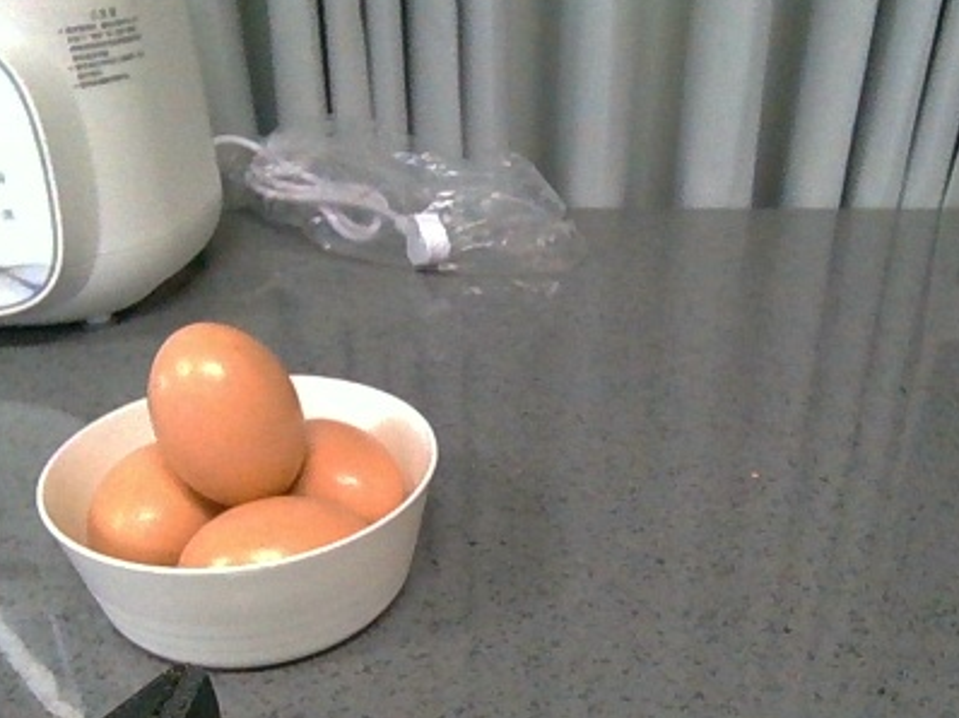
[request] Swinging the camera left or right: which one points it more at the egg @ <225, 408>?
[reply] left
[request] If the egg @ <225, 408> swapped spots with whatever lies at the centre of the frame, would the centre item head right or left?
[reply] left
